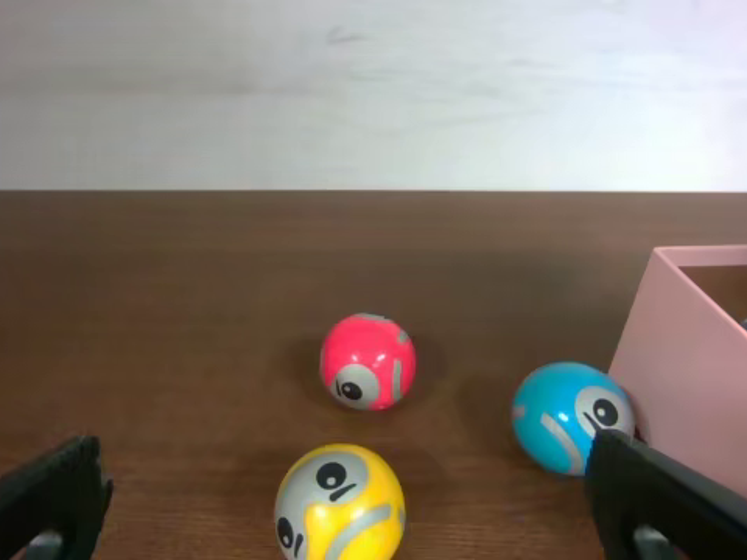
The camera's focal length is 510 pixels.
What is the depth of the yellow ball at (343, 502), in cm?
21.7
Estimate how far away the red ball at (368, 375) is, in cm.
30.2
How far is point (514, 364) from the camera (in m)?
0.35
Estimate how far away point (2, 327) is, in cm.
39.7
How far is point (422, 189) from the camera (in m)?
0.62
